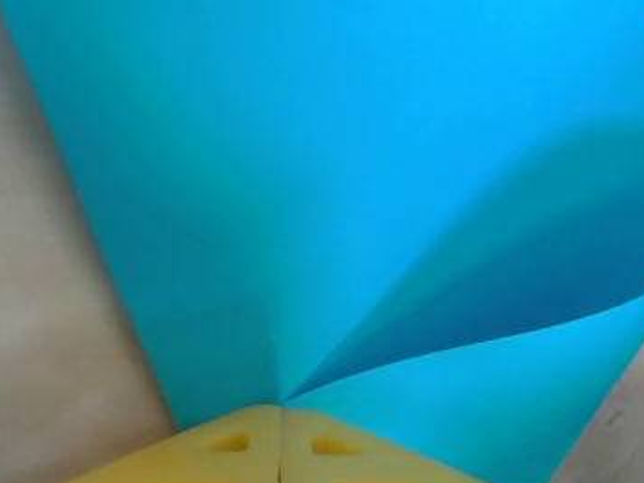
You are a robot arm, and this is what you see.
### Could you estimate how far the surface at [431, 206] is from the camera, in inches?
4.2 in

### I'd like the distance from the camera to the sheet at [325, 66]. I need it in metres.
0.088 m

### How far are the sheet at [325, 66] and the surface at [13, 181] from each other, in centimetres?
4.0 cm

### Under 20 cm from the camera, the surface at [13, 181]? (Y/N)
Y

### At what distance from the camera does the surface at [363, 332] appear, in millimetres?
104 mm

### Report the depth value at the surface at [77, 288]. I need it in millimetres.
76 mm

